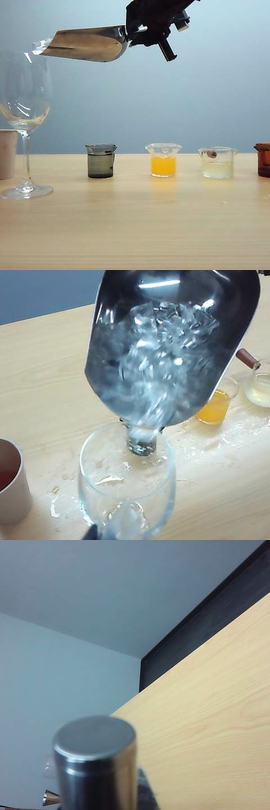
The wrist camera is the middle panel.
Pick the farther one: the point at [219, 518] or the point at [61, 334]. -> point at [61, 334]
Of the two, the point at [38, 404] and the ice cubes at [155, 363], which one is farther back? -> point at [38, 404]
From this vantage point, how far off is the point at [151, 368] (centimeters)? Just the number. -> 22.5
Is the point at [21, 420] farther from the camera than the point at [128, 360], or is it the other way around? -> point at [21, 420]
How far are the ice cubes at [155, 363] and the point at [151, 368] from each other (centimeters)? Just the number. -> 0.5
